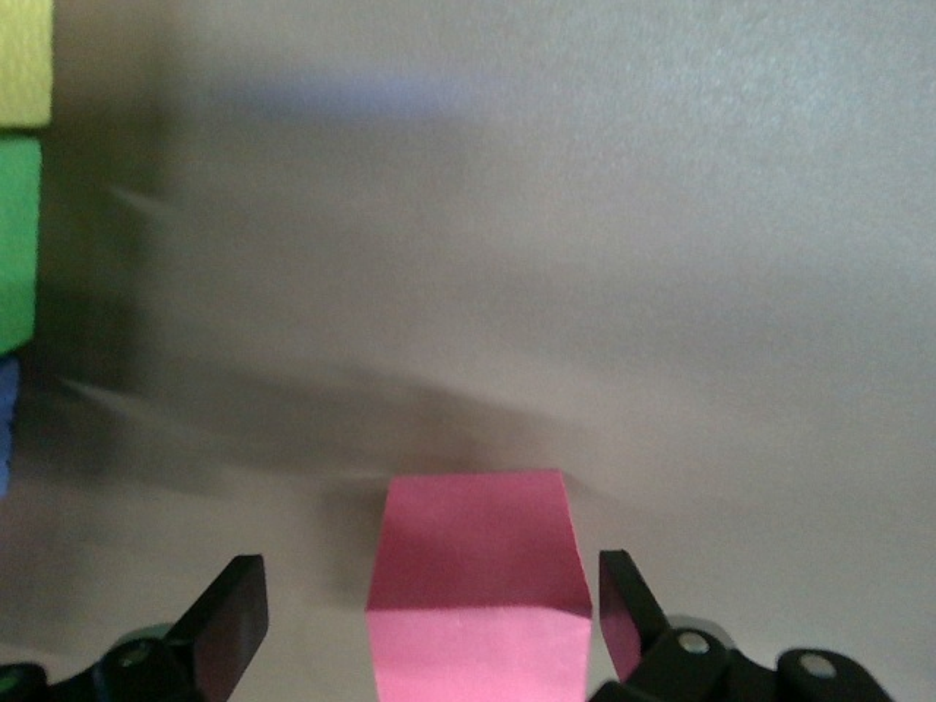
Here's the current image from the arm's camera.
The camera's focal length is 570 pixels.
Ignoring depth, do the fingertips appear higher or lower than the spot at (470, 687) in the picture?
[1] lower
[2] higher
[2]
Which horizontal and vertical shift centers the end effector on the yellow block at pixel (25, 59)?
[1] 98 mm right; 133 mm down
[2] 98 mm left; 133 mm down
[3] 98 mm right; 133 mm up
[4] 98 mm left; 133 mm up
[4]
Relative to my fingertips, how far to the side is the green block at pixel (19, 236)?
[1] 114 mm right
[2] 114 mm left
[2]
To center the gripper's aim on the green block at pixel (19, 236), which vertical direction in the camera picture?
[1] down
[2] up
[2]
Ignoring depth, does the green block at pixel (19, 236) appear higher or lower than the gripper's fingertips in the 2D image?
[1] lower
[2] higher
[2]
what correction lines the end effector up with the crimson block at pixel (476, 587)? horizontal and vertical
12 mm right; 4 mm down.
